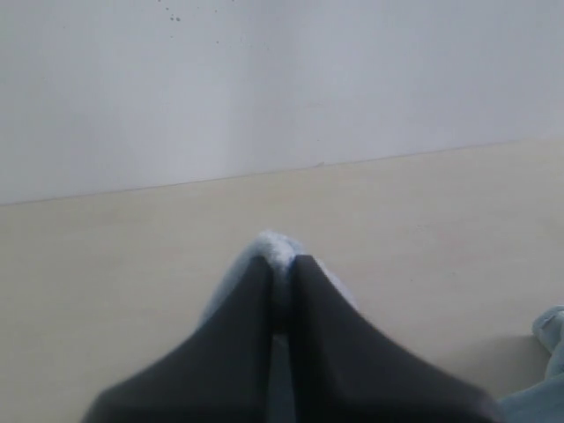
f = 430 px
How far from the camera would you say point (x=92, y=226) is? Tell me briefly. Depth: 75.6 cm.
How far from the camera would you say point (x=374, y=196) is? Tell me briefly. Depth: 86.2 cm.
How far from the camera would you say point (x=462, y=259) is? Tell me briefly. Depth: 72.3 cm.
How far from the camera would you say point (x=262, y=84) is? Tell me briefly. Depth: 79.8 cm.
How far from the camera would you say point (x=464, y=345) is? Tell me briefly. Depth: 58.9 cm.
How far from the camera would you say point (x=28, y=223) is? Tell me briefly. Depth: 75.4 cm.
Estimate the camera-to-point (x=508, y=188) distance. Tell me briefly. Close to 90.8 cm.
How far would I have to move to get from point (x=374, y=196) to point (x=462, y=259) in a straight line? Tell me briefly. Best guess: 20.7 cm.
